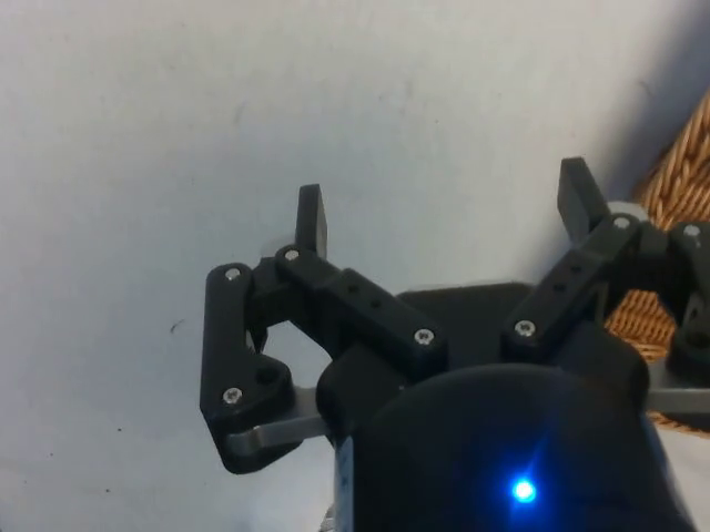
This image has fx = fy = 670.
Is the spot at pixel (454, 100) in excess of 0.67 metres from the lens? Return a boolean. false
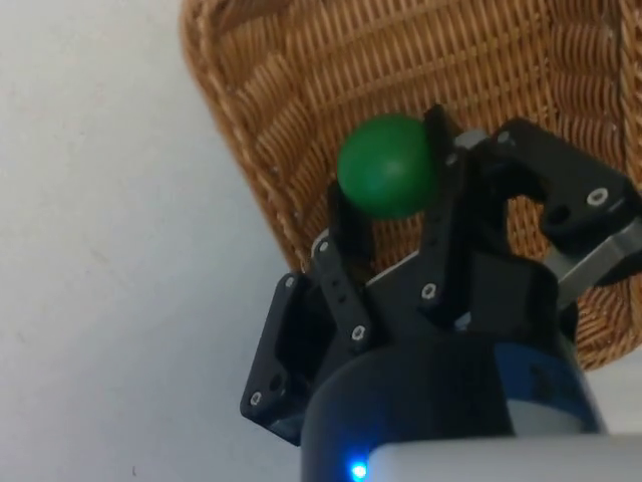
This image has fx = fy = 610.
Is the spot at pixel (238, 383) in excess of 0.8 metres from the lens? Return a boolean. false
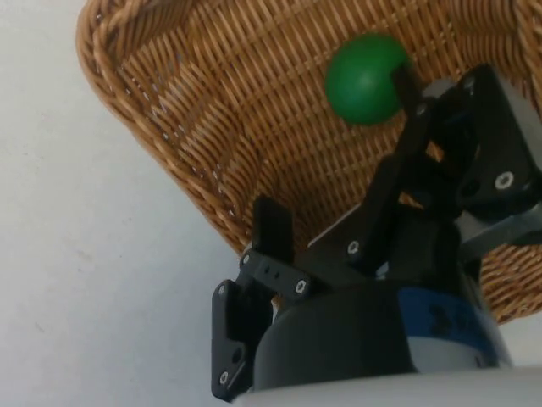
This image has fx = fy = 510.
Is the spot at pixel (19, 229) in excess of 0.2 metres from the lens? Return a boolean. true
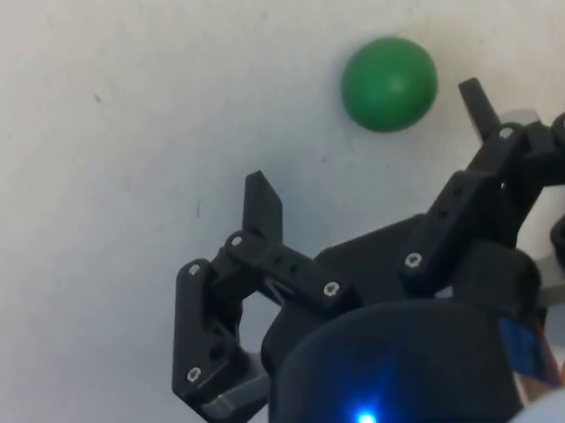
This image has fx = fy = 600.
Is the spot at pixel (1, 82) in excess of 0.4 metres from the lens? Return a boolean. false
